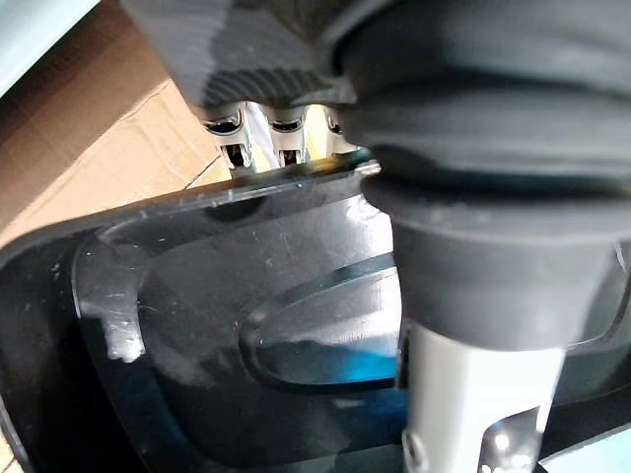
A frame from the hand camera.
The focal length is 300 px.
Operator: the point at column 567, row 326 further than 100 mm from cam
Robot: No.
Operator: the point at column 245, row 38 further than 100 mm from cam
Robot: No.
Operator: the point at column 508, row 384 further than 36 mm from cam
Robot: Yes.
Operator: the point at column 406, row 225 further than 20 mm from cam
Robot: Yes.
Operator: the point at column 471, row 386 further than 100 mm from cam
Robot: No.
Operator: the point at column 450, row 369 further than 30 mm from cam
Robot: Yes.
